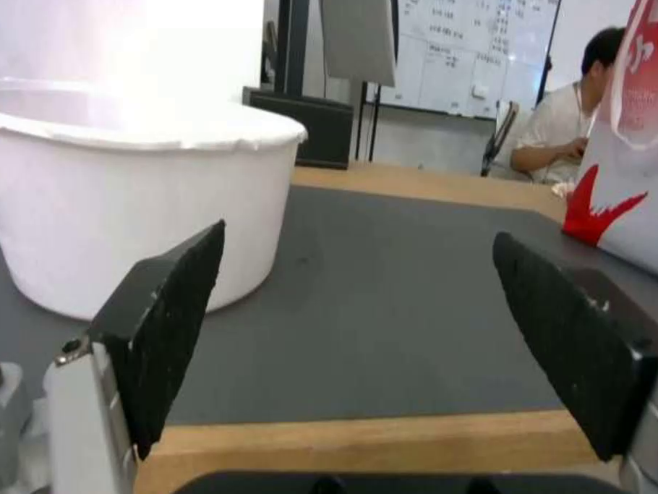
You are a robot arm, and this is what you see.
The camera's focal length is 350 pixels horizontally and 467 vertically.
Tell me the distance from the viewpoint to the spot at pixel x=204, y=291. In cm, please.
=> 11.4
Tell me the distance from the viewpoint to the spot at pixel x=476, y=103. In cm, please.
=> 304.1
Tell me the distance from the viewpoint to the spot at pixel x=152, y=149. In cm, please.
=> 19.4
